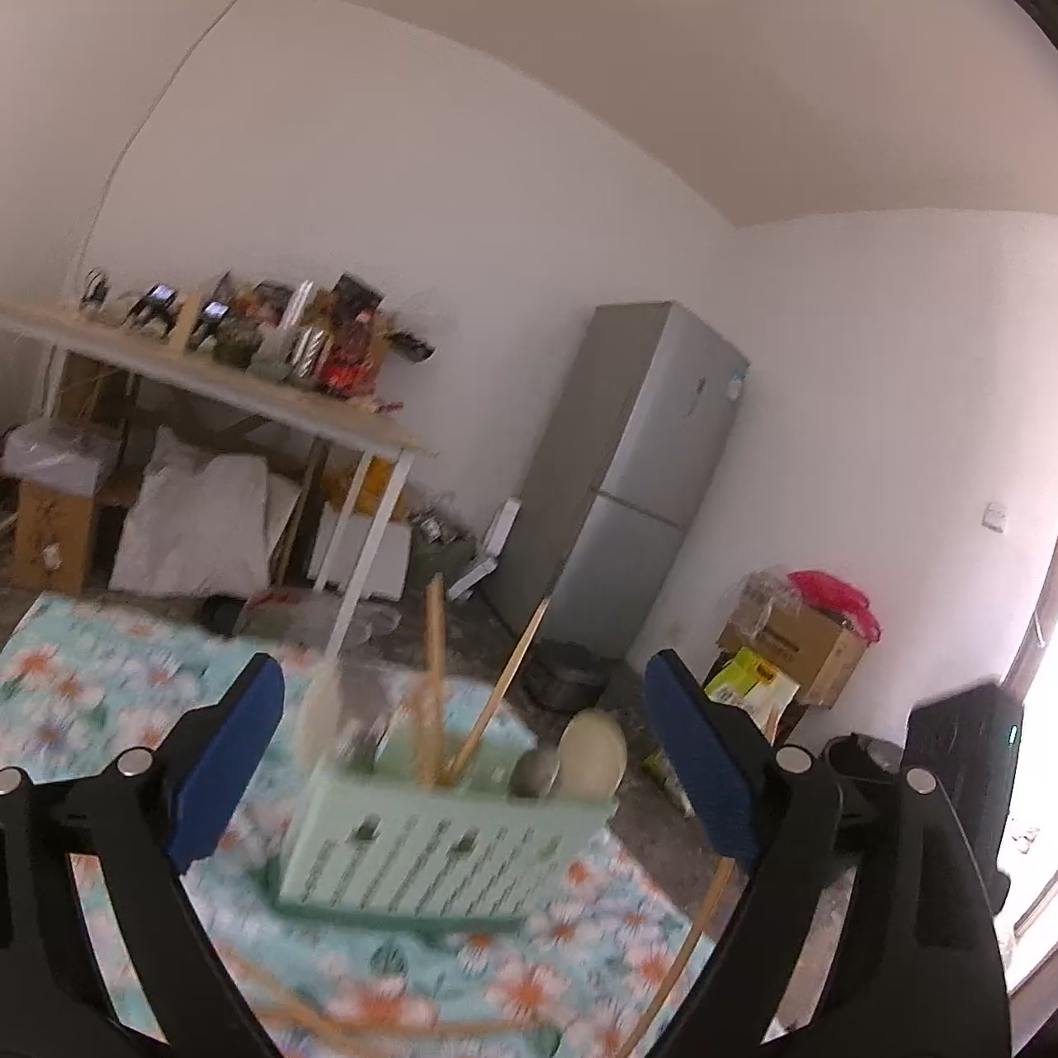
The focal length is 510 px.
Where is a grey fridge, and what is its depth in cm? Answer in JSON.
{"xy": [634, 441], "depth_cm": 200.6}
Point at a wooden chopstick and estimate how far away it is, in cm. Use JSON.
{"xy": [478, 731], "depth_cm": 29.9}
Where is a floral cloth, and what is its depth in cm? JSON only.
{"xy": [88, 683], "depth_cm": 31.8}
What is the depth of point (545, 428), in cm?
252.7
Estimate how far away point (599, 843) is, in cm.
41.2
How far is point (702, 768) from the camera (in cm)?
8.1
